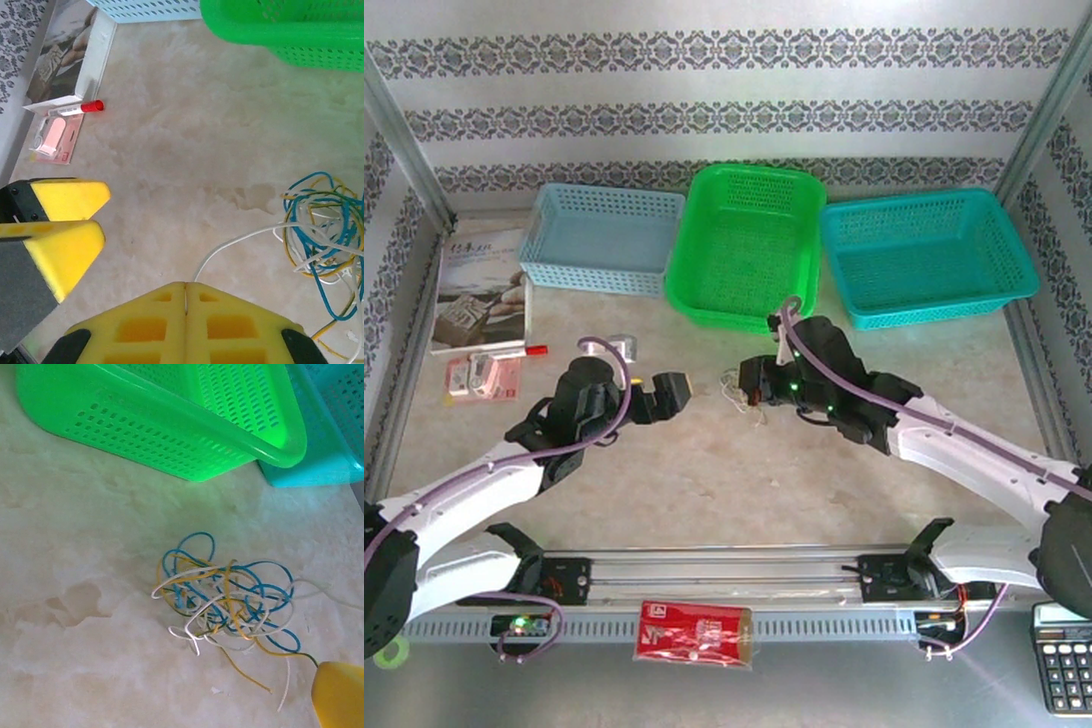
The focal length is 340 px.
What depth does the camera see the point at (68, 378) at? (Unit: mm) 194 mm.
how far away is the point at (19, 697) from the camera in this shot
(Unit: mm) 172 mm.
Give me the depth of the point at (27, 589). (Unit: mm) 197 mm.
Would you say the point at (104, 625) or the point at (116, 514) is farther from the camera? The point at (116, 514).
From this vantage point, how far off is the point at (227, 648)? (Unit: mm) 291 mm.
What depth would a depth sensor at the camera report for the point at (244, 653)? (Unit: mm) 304 mm.
